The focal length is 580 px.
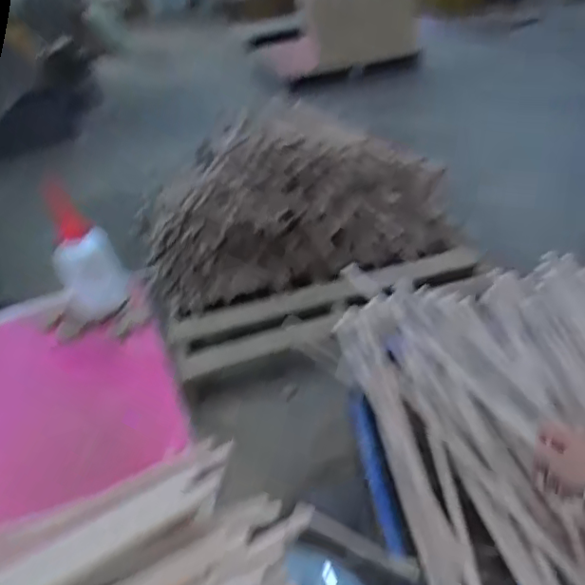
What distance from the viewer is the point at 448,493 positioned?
72.4 cm

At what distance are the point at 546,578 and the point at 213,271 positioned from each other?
1.177 metres

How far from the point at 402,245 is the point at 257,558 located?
1.314 m

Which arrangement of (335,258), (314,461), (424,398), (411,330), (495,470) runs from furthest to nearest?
(335,258), (314,461), (411,330), (424,398), (495,470)

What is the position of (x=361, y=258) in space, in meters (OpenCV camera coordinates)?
(0.196, -0.096, 1.653)

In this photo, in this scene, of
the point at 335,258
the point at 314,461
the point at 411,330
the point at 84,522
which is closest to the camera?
the point at 84,522

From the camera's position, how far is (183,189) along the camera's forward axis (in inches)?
70.43

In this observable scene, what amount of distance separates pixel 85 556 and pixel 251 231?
1.208 m

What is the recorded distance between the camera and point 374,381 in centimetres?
90.7

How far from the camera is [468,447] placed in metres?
0.768

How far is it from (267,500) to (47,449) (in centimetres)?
24.3

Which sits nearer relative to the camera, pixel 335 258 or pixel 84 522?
pixel 84 522

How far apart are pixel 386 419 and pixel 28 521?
508 millimetres

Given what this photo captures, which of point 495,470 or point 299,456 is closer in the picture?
point 495,470

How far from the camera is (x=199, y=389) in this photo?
4.483 ft

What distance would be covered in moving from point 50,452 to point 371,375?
503 mm

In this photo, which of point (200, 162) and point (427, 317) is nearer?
point (427, 317)

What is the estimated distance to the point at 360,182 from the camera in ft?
5.164

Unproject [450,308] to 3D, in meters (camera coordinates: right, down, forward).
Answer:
(0.280, 0.028, 1.025)

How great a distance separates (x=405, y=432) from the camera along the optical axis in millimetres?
811

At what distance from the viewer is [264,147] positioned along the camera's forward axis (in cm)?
163.5

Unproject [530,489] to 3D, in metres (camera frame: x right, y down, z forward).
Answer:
(0.285, 0.236, 0.694)

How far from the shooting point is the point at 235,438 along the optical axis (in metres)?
1.367
